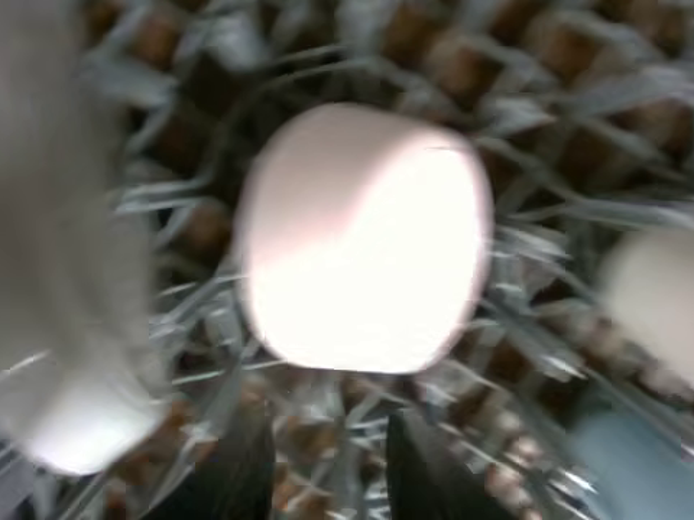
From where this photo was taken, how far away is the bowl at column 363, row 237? About 16.2 centimetres from the camera.
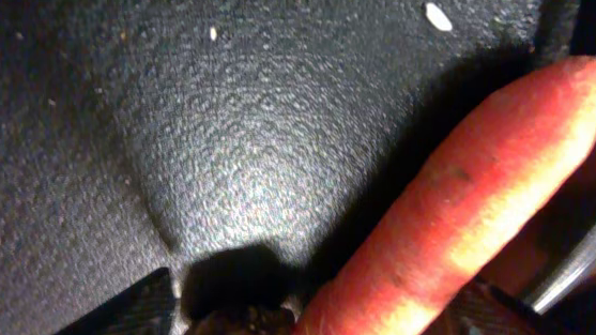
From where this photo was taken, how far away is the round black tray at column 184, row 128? About 7.4 centimetres from the camera.
